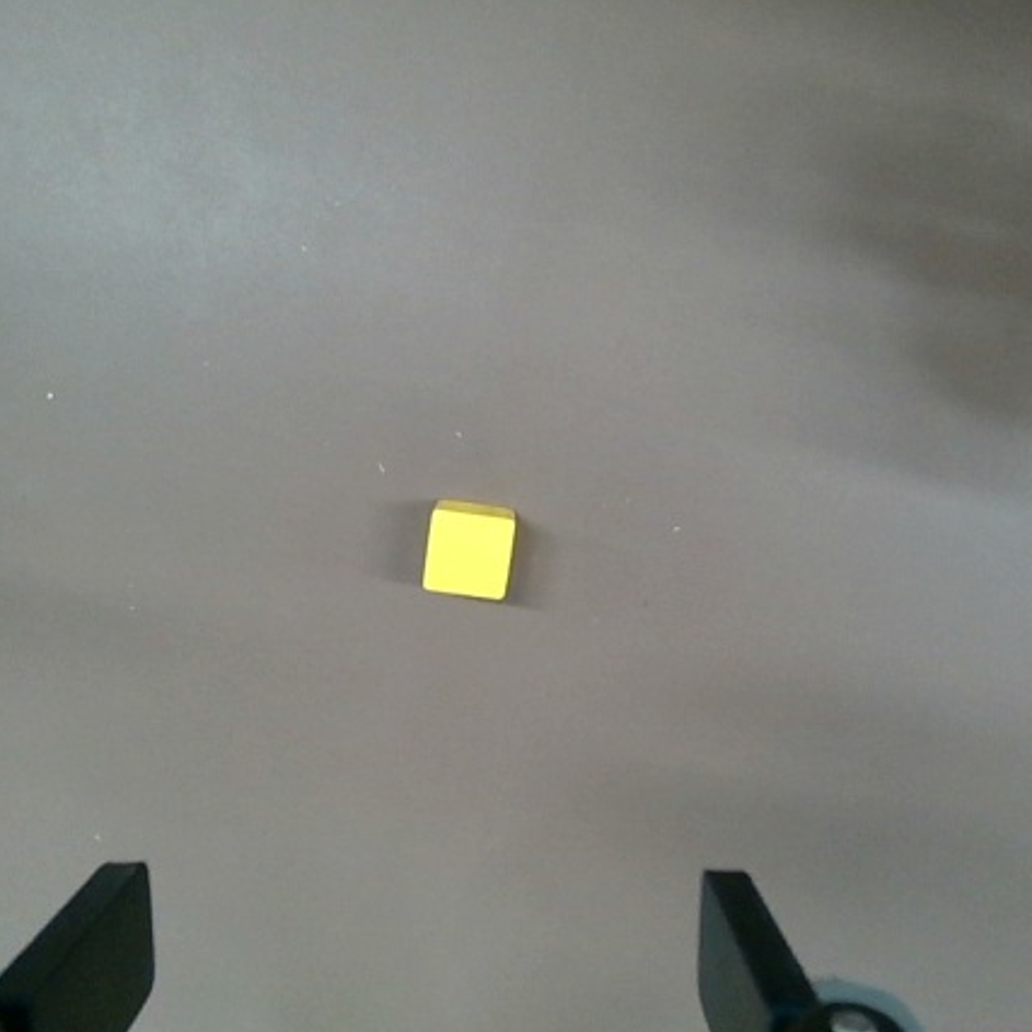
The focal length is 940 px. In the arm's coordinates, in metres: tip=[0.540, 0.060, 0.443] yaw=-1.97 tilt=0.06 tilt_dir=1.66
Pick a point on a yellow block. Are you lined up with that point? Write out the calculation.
Yellow block: pixel (472, 535)
Going straight down, the gripper lands at: (509, 555)
Gap right in the image ≈ -0.022 m
Gap up in the image ≈ 0.011 m
Image right, in the arm's axes = (cos(yaw), sin(yaw)) = (cos(-1.97), sin(-1.97)) = (-0.389, -0.921)
Image up, in the arm's axes = (-sin(yaw), cos(yaw)) = (0.921, -0.389)
Move = gap right × image right + gap up × image up = -0.022 × (-0.389, -0.921) + 0.011 × (0.921, -0.389) = (0.019, 0.016) m
Target = tip + move = (0.540, 0.060) + (0.019, 0.016) = (0.559, 0.076) m
Length of the move = √(0.019² + 0.016²) = 0.025 m
Lined up (within 0.02 m)? 0.025 ≥ 0.02, so no
